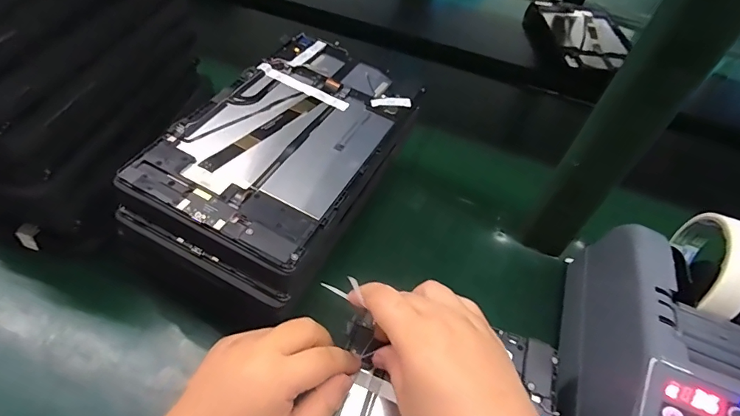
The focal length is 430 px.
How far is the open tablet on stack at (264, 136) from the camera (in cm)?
36.0
